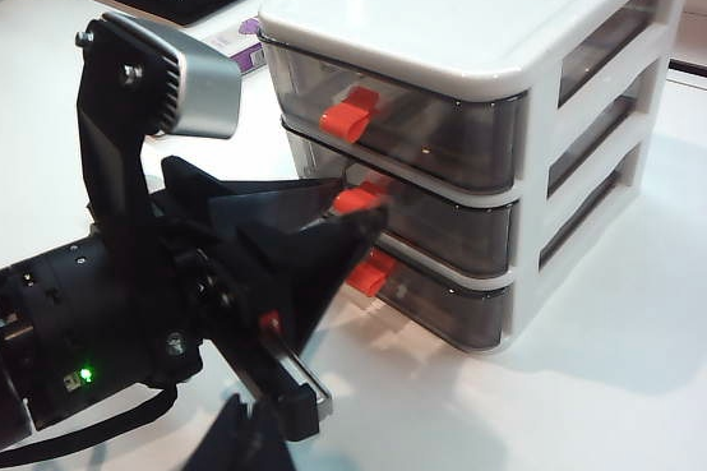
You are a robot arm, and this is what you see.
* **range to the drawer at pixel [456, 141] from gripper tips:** 14.6 centimetres
